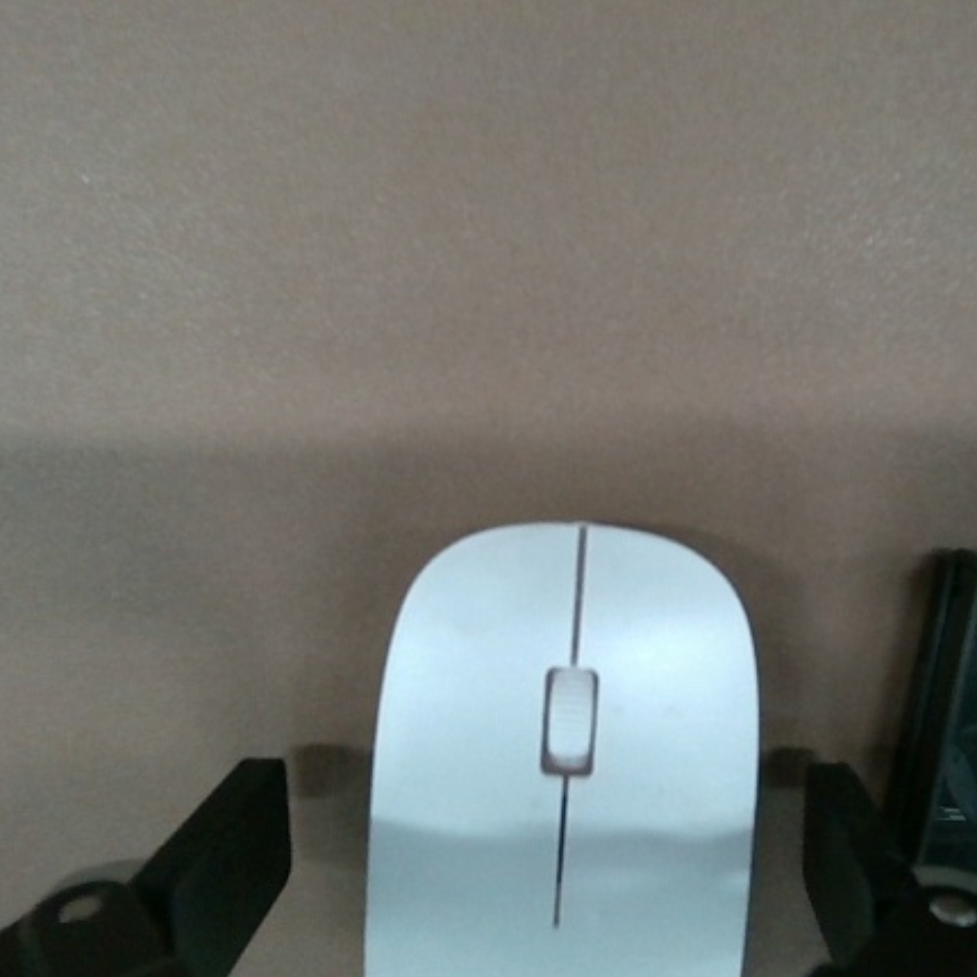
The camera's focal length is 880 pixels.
1. Locate the white mouse with one point. Not visible? Then just say "missing".
x=569, y=773
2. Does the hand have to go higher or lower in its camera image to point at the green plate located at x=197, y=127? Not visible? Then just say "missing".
missing
